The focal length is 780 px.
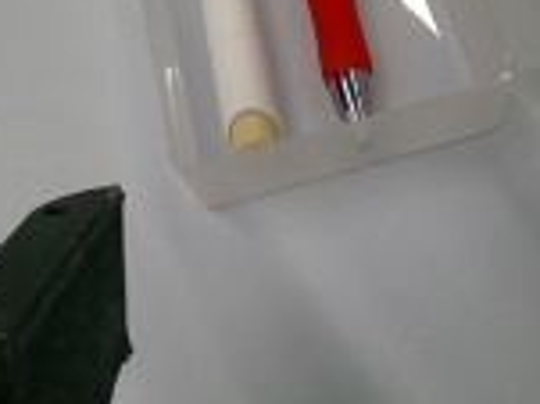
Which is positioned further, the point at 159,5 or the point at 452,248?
the point at 159,5

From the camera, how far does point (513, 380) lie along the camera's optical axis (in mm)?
145

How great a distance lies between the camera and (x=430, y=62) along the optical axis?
0.178 metres

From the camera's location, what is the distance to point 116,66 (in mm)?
195

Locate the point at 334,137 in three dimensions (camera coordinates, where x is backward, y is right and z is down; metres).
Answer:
(-0.161, 0.013, -0.013)

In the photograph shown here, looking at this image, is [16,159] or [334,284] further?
[16,159]

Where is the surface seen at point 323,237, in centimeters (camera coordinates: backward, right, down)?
(-16.4, 1.1, 0.7)

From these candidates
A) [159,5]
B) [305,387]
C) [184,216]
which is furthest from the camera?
[159,5]

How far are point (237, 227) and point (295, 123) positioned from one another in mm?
28

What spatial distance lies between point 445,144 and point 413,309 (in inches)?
1.50

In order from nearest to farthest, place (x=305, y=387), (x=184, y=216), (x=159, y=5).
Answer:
(x=305, y=387)
(x=184, y=216)
(x=159, y=5)

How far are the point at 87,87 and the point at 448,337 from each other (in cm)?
10.6

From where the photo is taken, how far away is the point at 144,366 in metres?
0.159

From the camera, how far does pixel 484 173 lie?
16.4cm

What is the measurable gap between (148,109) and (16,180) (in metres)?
0.036

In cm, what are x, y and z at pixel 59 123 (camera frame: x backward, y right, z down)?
(-19.0, -5.2, -1.9)

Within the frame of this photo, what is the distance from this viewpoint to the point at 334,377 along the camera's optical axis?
0.151 meters

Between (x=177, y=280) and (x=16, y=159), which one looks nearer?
(x=177, y=280)

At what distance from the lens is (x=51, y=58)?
200mm

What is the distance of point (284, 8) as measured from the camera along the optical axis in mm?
193

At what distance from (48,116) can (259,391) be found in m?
0.088

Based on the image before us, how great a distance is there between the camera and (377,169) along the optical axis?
0.556ft

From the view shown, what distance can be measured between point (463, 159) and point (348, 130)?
0.087 feet
